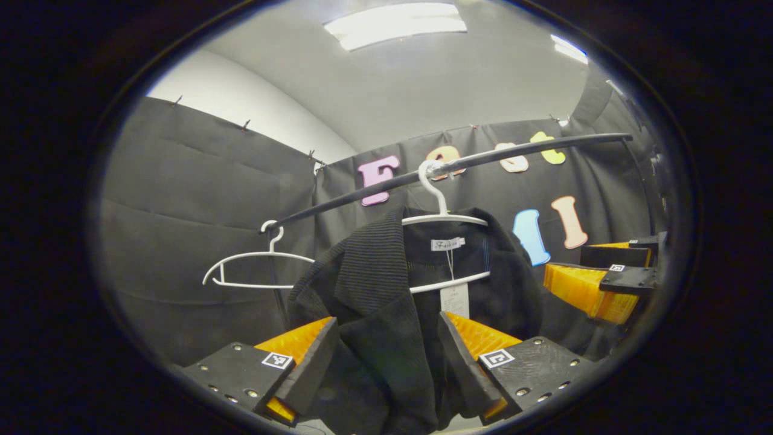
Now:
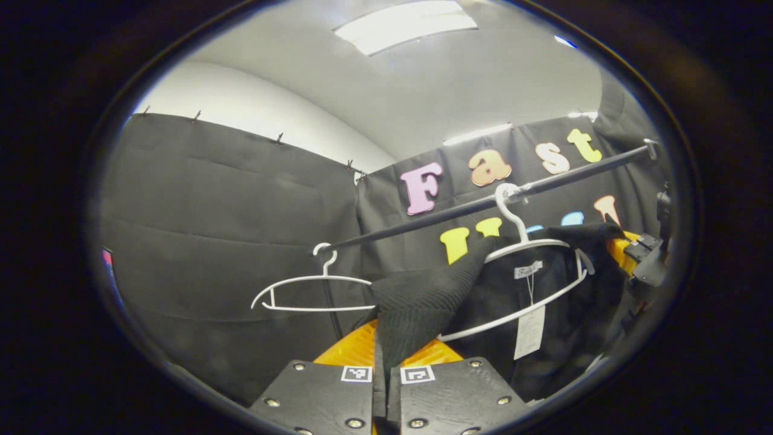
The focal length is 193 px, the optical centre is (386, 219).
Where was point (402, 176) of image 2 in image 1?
[360, 168]
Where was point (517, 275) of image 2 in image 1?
[434, 247]
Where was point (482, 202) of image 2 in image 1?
[407, 176]
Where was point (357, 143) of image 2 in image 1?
[324, 136]
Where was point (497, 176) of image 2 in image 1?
hidden
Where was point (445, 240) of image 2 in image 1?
hidden
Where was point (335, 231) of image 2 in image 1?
[289, 218]
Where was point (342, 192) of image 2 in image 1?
[300, 180]
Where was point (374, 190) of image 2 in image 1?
[332, 180]
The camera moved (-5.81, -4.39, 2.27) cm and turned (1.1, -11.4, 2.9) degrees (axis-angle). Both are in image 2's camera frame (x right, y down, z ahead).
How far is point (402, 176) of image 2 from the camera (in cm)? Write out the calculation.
Match in image 1: (360, 168)
Lens distortion: too large to triangulate
Depth ≈ 131.4 cm
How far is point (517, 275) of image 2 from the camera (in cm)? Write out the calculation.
Match in image 1: (434, 247)
Lens distortion: too large to triangulate
Depth ≈ 20.6 cm
